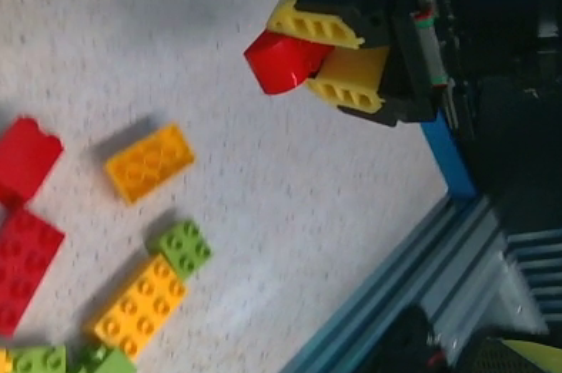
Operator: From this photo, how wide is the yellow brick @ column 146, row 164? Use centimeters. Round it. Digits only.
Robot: 3
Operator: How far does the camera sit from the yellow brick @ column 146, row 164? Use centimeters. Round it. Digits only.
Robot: 36
